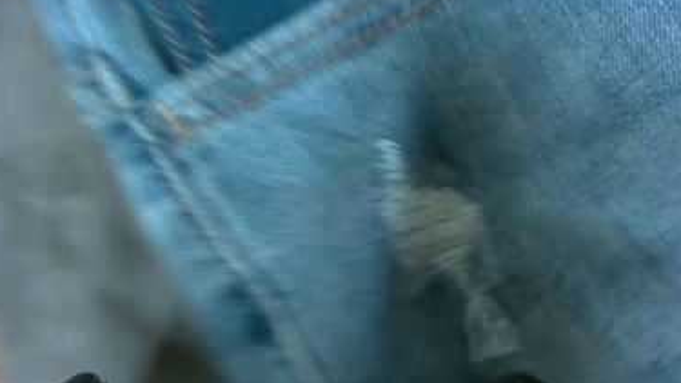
Input: What's the depth to the spot at pixel [19, 314]? No need to be exact. Tell me briefly.
Output: 13cm or so.
Input: depth of the spot at pixel [333, 15]
No need to be exact. Tell me briefly.
Output: 11cm from the camera.
Input: Work out how far the spot at pixel [634, 39] is from the camera's viewpoint. No need to be exact. Tell me briefly.
Output: Maybe 10cm.
